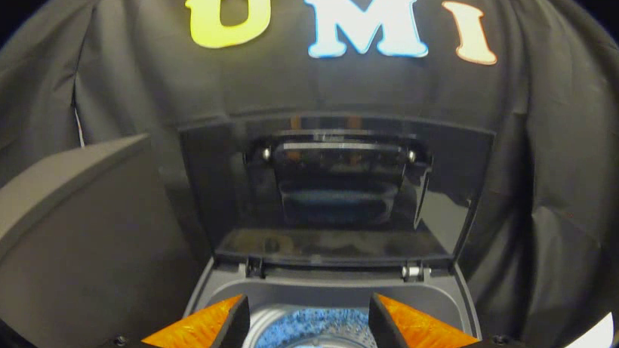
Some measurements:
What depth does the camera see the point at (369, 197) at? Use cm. approx. 26.9cm
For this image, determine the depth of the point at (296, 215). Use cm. approx. 29.3cm
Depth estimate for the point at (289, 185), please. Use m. approx. 0.273m
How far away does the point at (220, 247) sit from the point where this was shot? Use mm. approx. 326mm
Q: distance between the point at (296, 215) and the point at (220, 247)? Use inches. approx. 5.3in
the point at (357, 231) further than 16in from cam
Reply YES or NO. NO
